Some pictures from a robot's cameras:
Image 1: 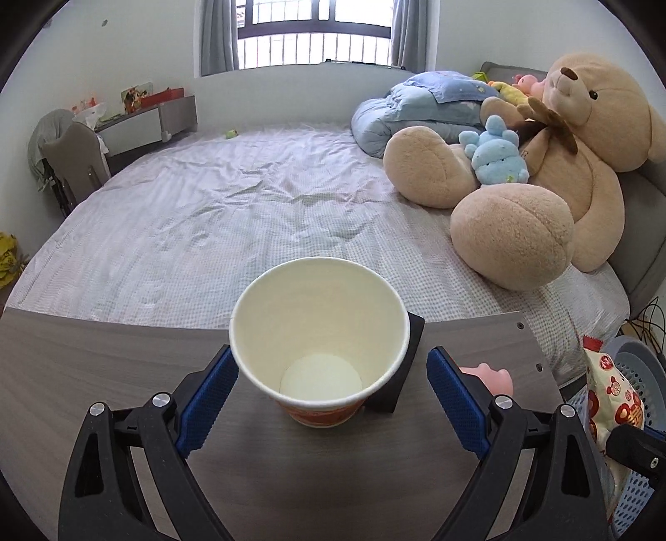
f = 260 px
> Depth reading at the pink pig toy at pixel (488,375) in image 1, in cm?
12.7
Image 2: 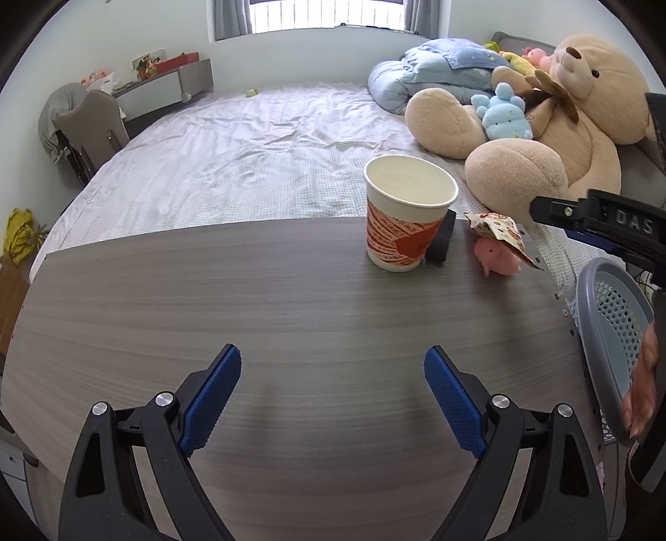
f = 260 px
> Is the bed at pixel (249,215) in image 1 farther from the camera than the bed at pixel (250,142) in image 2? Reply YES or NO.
NO
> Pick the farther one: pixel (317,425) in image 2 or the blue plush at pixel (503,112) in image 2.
blue plush at pixel (503,112) in image 2
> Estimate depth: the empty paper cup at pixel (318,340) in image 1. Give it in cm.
13.8
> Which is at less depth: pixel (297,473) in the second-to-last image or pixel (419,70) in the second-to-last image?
pixel (297,473) in the second-to-last image
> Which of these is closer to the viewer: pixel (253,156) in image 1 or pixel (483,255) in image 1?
pixel (483,255) in image 1
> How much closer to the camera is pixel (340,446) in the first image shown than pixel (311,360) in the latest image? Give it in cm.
4.2
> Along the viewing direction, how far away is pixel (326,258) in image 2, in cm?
22.5
